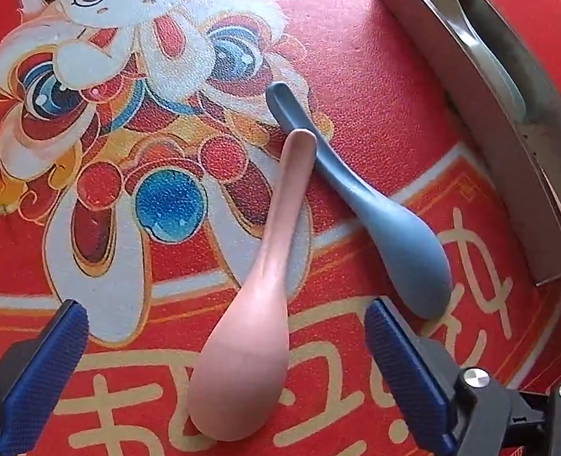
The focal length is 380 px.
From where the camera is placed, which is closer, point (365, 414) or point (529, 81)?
point (365, 414)

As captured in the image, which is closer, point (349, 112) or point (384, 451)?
point (384, 451)

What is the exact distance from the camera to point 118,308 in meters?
0.15

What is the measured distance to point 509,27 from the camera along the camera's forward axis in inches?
9.41

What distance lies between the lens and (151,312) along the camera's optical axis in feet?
0.51

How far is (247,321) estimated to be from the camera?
0.477 ft

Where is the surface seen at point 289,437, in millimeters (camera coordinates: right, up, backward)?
(7, -91, -146)

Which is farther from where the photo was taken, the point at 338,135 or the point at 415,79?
the point at 415,79

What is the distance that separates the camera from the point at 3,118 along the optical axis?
172 mm

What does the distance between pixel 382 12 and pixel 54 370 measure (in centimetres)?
32.0

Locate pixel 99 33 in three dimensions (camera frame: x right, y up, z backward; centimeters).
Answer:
(-11.9, 13.1, -20.8)

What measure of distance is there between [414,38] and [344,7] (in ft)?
0.20

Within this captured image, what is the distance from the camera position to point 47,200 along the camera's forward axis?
0.16m

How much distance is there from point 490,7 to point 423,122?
0.501 ft

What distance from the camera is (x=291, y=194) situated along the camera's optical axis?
17.9cm

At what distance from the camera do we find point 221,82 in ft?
0.68

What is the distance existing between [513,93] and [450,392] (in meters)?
0.25
